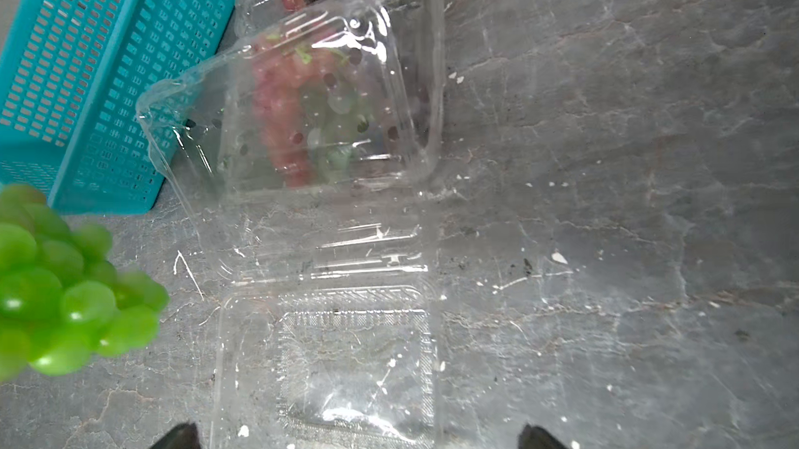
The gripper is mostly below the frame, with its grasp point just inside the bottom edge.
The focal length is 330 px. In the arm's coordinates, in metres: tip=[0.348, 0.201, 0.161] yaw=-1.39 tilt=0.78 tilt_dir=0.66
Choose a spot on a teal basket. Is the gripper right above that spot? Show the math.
Teal basket: pixel (123, 49)
Going straight down, the gripper lands at: (456, 376)
Error right in the image ≈ -0.258 m
Error up in the image ≈ 0.256 m
Image right, in the arm's axes = (cos(yaw), sin(yaw)) = (cos(-1.39), sin(-1.39)) = (0.180, -0.984)
Image up, in the arm's axes = (-sin(yaw), cos(yaw)) = (0.984, 0.180)
Move = error right × image right + error up × image up = -0.258 × (0.180, -0.984) + 0.256 × (0.984, 0.180) = (0.205, 0.300) m
New position = tip + move = (0.348, 0.201) + (0.205, 0.300) = (0.553, 0.501) m
Distance to move = √(0.205² + 0.300²) = 0.363 m
Lined up (within 0.02 m)? 0.363 ≥ 0.02, so no
